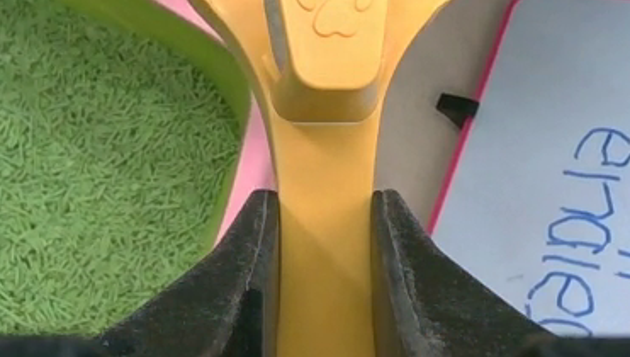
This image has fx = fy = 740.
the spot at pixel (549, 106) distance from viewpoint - 525 millimeters
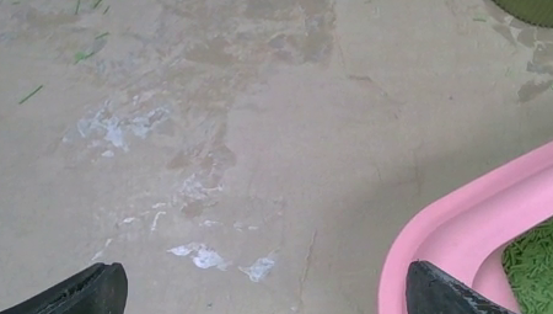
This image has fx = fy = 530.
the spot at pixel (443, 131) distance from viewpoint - 387 millimeters
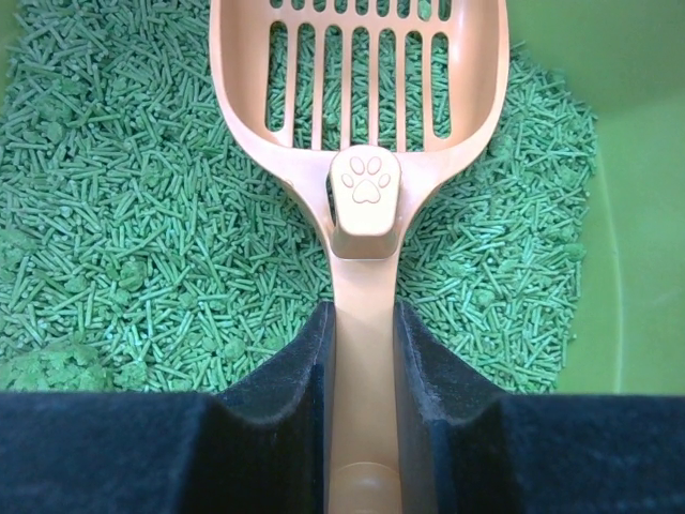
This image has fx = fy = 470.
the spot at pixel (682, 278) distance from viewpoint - 151 millimeters
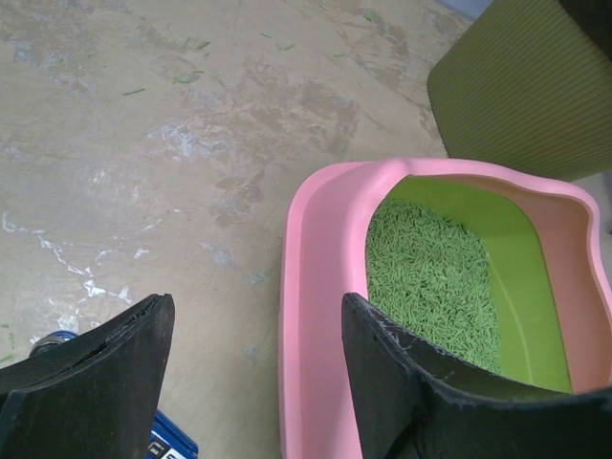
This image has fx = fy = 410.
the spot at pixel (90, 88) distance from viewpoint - 375 millimeters
